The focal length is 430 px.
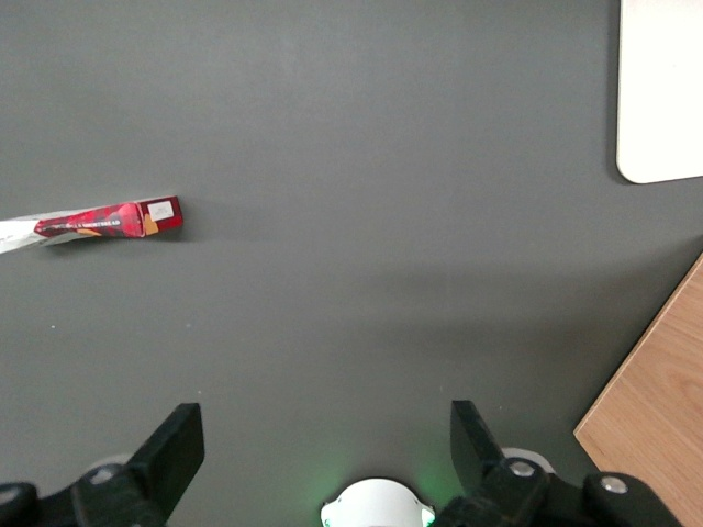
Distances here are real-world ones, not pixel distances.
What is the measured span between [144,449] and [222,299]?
523 mm

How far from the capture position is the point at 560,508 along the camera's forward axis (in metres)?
0.097

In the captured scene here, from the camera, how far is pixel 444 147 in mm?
550

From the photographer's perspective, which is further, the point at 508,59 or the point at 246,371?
the point at 246,371

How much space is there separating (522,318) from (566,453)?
0.248 m

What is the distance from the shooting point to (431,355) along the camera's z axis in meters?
0.632

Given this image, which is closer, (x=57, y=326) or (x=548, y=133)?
(x=548, y=133)

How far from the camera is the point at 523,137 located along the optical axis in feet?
1.777

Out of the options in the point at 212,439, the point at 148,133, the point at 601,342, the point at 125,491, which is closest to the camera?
the point at 125,491

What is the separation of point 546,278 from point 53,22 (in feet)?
2.361

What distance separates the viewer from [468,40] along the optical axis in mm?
514

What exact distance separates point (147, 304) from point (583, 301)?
2.071 ft

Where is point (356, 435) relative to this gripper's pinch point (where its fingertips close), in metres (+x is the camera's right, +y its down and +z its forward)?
(0.015, 0.212, 0.513)

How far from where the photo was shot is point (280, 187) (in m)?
0.573

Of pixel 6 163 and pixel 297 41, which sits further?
pixel 6 163

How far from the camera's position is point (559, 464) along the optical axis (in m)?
0.677

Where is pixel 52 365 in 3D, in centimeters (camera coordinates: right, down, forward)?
(-47.6, 15.1, 66.5)

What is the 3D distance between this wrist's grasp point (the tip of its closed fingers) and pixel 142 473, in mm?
68

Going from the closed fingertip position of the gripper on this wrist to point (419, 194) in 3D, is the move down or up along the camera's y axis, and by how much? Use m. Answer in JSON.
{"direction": "up", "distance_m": 0.152}

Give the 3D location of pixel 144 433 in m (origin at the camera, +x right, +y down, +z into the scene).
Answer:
(-0.345, 0.269, 0.694)

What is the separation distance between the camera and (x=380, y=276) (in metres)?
0.602

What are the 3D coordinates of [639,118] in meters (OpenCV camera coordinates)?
(0.354, -0.188, 0.525)

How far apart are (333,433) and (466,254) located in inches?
13.82

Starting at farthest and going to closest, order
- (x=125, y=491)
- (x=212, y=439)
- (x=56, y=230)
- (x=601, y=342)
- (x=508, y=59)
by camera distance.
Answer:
(x=212, y=439) > (x=601, y=342) > (x=508, y=59) > (x=56, y=230) > (x=125, y=491)

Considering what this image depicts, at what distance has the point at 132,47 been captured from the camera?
0.533 metres

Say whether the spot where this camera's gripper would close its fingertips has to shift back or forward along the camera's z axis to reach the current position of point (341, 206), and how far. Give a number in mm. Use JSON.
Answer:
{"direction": "forward", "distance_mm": 413}

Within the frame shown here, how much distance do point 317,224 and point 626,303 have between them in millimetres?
447
